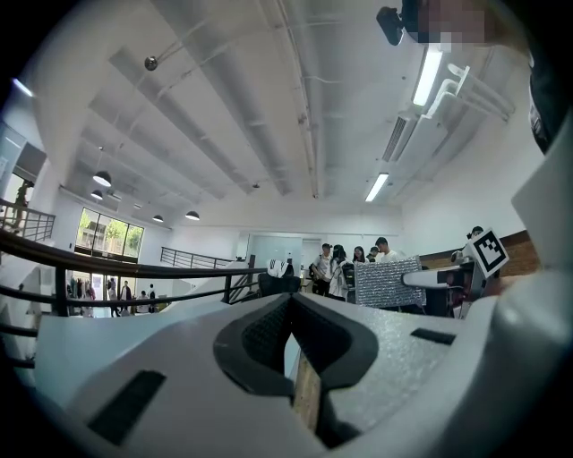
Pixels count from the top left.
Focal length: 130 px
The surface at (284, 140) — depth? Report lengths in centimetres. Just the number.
267.0

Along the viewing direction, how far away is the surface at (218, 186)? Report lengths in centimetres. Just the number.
462.9

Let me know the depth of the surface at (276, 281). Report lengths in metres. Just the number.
1.578

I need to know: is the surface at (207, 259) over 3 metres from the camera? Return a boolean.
true

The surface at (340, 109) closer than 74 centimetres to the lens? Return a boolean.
false

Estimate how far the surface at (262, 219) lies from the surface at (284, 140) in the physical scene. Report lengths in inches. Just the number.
109.4

